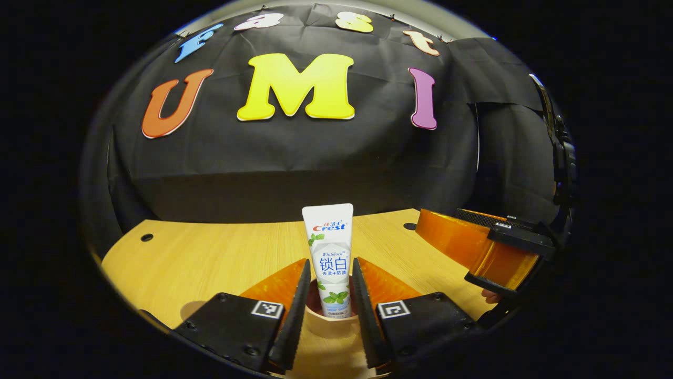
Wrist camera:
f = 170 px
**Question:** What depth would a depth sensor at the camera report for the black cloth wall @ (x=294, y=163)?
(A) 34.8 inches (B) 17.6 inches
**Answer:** B

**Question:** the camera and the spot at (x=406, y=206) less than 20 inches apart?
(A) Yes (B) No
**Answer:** B

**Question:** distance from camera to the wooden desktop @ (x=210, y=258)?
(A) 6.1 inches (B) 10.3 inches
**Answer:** B

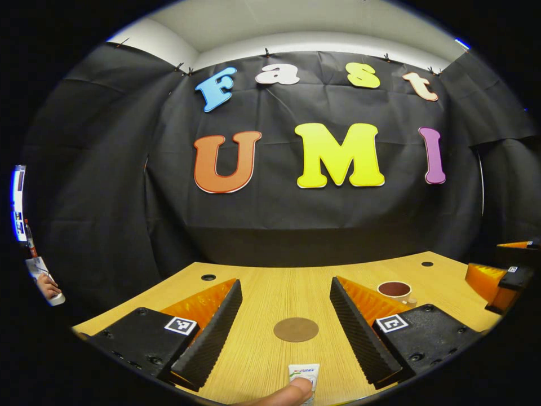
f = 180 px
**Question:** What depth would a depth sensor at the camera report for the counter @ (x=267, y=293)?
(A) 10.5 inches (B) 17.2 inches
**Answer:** B

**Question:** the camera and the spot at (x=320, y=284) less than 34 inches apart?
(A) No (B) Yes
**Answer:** B

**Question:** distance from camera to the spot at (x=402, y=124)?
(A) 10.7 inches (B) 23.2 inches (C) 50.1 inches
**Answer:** B

